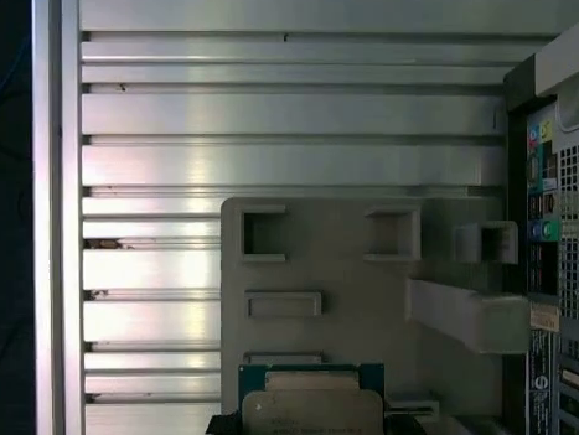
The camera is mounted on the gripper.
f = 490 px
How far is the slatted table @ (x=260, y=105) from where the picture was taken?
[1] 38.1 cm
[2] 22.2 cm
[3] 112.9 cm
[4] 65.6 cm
1

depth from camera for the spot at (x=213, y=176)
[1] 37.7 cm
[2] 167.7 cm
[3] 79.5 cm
1

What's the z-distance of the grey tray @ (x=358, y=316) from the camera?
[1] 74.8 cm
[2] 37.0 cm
2

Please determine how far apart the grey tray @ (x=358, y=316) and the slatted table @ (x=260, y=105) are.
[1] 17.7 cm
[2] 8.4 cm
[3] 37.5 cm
1

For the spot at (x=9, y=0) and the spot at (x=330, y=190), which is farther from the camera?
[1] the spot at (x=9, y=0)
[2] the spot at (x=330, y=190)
1

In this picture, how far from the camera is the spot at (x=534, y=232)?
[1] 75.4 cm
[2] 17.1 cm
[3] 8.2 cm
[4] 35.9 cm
4

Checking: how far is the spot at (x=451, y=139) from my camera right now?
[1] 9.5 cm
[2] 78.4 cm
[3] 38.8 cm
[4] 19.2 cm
3

